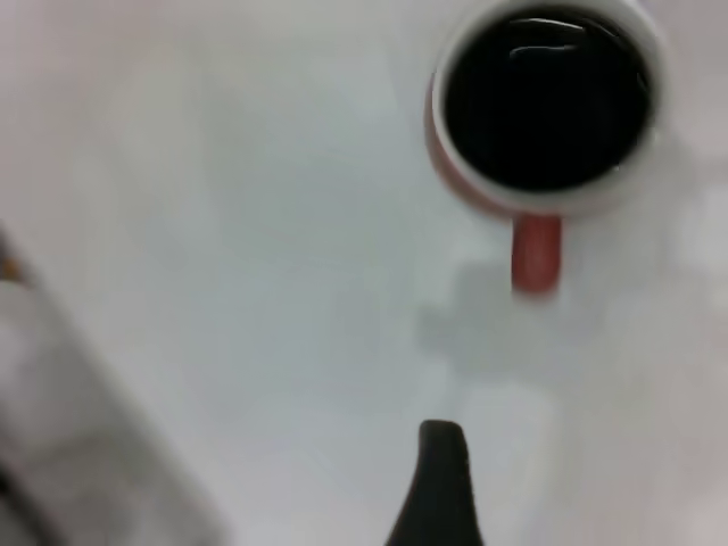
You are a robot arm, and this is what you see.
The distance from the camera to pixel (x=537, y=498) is 36.6 cm.
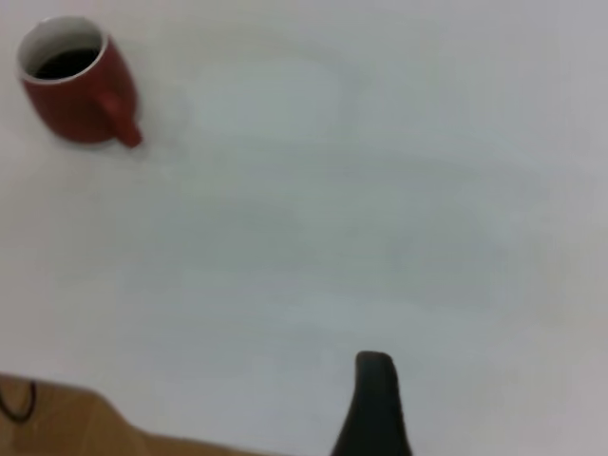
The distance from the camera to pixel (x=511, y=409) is 45.4 cm.
